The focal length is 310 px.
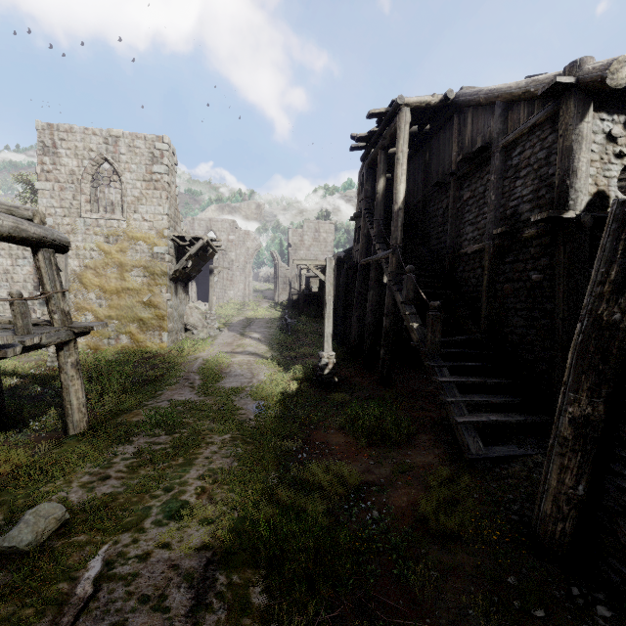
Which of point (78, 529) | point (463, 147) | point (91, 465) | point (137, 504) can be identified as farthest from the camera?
point (463, 147)

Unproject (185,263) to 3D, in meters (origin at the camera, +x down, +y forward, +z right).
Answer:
(-2.78, 17.62, -7.19)

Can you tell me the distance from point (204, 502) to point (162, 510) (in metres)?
0.62

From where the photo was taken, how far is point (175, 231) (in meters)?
18.6

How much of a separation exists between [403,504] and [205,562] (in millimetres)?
3206

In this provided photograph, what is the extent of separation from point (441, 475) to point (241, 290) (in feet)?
124

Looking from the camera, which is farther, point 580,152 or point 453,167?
point 453,167

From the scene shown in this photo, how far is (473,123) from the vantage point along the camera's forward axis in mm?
10727

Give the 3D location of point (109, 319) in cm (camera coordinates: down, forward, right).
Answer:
(33, 1636, -1066)

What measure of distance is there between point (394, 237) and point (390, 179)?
8.58m

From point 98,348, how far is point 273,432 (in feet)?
44.4

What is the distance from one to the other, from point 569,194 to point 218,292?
34.8 meters

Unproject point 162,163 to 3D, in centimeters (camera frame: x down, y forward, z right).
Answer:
(-786, 1648, -791)

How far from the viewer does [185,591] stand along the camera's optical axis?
11.6 feet

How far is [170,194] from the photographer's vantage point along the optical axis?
684 inches

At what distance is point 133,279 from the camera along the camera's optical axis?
16516 mm

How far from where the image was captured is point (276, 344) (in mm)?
18875

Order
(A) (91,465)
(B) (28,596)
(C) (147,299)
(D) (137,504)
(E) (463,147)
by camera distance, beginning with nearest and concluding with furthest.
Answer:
(B) (28,596) → (D) (137,504) → (A) (91,465) → (E) (463,147) → (C) (147,299)

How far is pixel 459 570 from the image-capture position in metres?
4.02

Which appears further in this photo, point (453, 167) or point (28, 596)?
point (453, 167)

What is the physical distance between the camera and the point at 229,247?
1591 inches

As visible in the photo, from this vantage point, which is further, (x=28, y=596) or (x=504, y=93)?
(x=504, y=93)

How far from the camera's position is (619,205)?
359 centimetres
